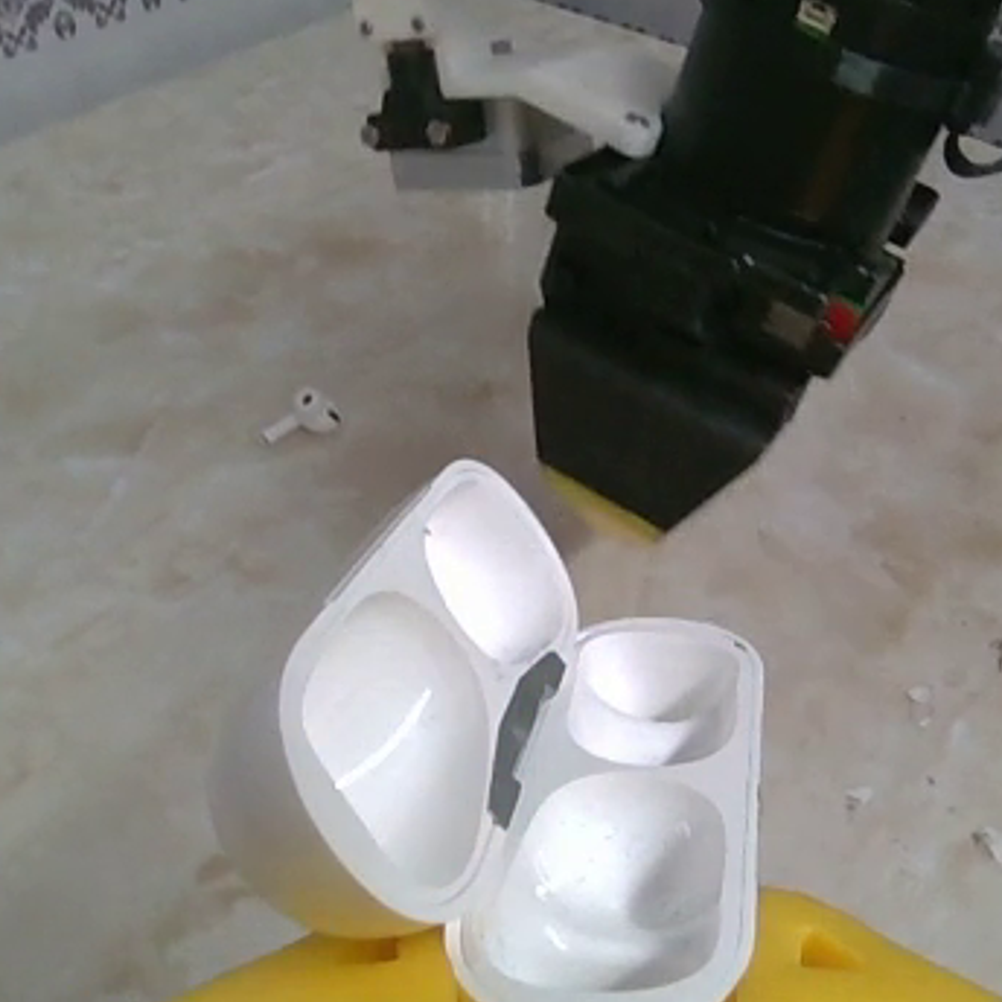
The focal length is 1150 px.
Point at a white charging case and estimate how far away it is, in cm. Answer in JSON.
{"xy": [487, 770], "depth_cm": 8.9}
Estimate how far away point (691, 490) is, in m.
0.26
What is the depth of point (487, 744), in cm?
9.2
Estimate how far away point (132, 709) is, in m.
0.36
